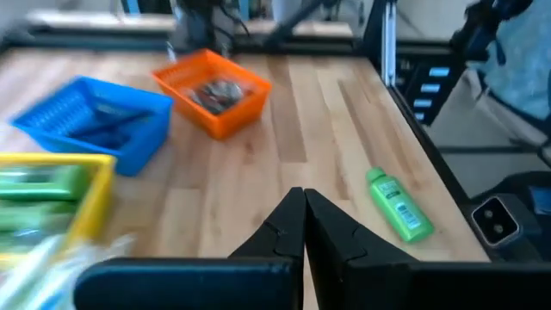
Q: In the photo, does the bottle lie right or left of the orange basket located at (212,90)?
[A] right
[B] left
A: A
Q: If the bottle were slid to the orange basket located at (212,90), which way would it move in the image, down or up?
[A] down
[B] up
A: B
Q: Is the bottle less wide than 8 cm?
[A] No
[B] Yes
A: B
